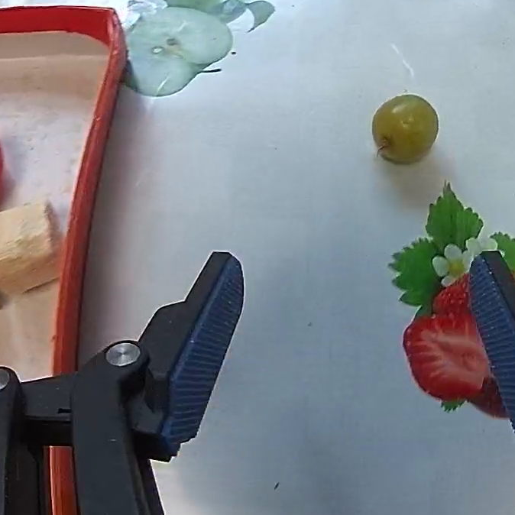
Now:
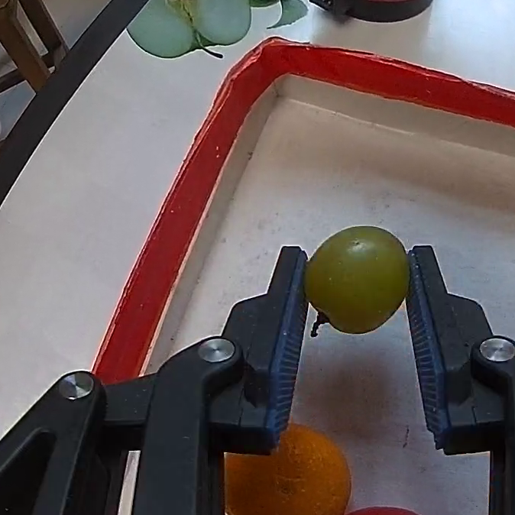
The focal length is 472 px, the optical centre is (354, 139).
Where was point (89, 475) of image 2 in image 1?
on the gripper
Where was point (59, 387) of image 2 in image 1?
on the gripper
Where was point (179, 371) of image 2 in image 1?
on the gripper
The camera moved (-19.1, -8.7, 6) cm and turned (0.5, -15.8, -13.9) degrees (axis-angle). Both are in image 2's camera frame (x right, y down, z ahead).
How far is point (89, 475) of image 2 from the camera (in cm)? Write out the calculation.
Match in image 1: it moves with the camera, so can't triangulate
Estimated depth: about 5.0 cm
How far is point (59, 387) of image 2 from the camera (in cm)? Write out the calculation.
Match in image 1: it moves with the camera, so can't triangulate
Estimated depth: about 6.3 cm
